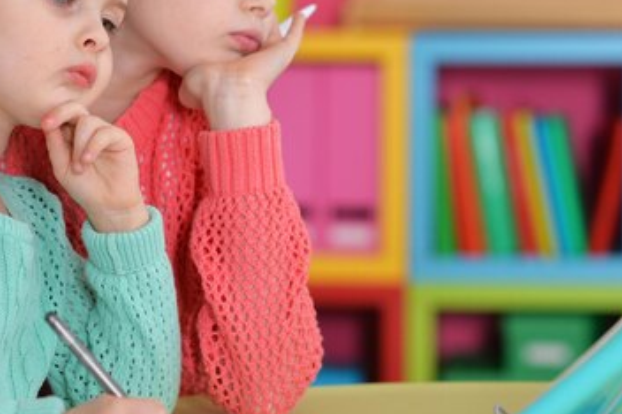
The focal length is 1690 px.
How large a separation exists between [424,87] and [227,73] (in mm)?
1643

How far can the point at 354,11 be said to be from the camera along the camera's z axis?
311cm

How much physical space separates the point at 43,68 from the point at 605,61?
6.66ft

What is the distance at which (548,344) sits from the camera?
10.4 feet

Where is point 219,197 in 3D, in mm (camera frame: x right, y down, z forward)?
(-77, -8, 1430)

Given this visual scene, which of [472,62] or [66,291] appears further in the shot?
[472,62]

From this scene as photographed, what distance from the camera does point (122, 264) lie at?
1292 millimetres

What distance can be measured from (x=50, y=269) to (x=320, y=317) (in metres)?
2.22

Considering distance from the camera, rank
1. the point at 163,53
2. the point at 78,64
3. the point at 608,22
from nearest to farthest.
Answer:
the point at 78,64, the point at 163,53, the point at 608,22

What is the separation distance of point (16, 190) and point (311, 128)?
178cm

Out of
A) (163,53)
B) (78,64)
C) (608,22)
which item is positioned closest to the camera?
(78,64)

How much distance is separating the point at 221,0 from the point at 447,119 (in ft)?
5.56

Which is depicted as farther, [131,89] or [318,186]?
[318,186]

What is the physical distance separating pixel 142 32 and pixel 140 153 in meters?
0.11

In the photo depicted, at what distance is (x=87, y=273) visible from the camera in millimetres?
1309

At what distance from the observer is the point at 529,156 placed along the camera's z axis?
312 cm

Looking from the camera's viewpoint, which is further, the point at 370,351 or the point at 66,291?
the point at 370,351

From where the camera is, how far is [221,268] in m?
1.43

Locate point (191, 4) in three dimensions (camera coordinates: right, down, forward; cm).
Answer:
(-10, -18, 146)

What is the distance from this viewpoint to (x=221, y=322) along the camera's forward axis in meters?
1.42

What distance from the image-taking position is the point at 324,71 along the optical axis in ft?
10.0

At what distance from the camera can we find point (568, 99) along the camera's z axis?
135 inches

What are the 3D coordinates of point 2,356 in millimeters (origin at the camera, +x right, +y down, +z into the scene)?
(-223, 108, 1222)
